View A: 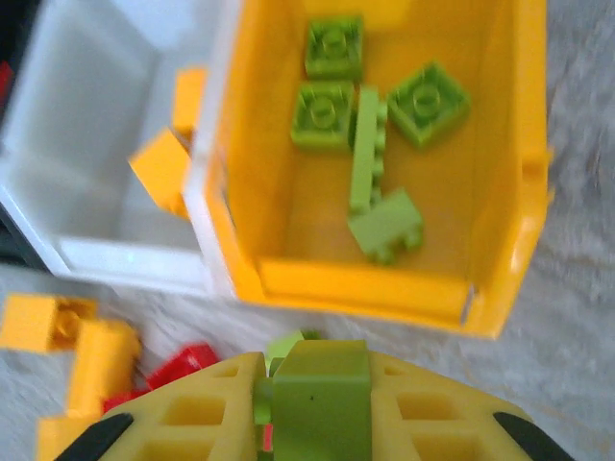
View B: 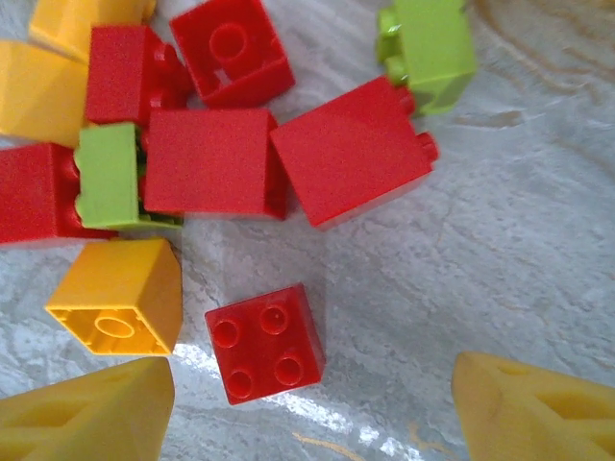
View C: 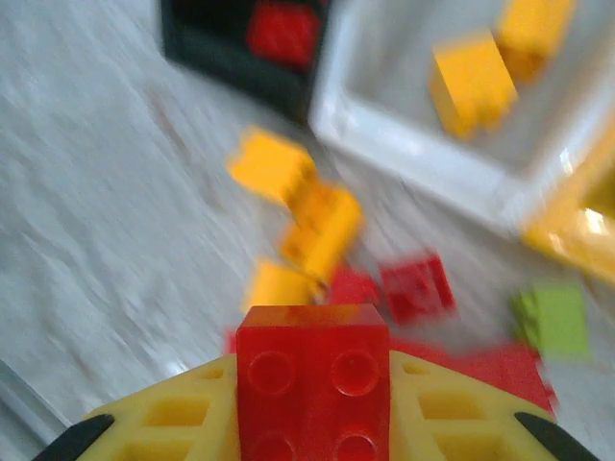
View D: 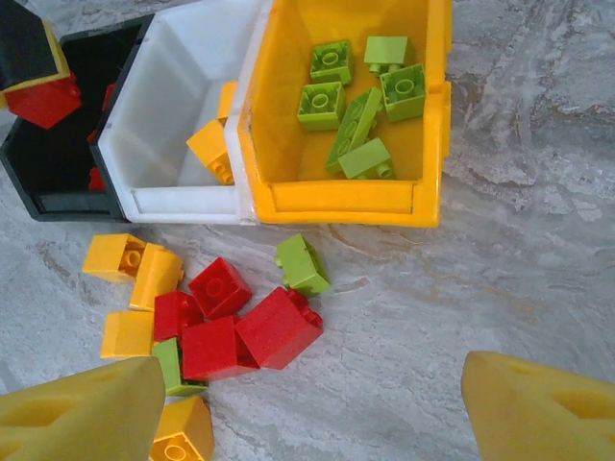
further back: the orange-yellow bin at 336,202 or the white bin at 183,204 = The white bin.
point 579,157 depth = 23.5 cm.
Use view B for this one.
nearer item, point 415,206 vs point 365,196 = Point 365,196.
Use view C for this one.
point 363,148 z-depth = 20.2 cm.
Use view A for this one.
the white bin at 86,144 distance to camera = 22.3 cm.
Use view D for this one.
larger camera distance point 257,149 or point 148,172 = Point 148,172.
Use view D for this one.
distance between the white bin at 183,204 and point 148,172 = 5.8 cm.
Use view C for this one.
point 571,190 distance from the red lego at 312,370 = 14.6 cm.
